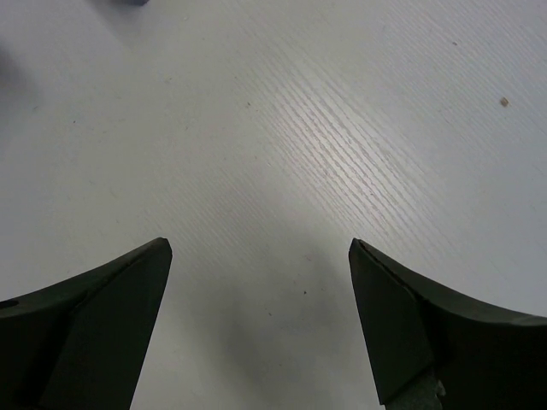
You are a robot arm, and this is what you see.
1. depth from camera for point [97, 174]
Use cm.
28.1 cm
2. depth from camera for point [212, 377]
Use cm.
26.6 cm
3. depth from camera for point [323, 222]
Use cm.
25.5 cm
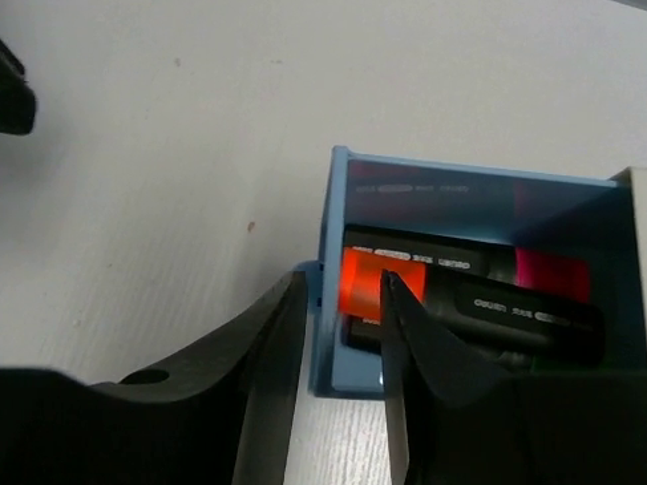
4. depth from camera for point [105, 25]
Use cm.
34.2 cm
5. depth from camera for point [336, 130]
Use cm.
33.6 cm
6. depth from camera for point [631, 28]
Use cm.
38.6 cm
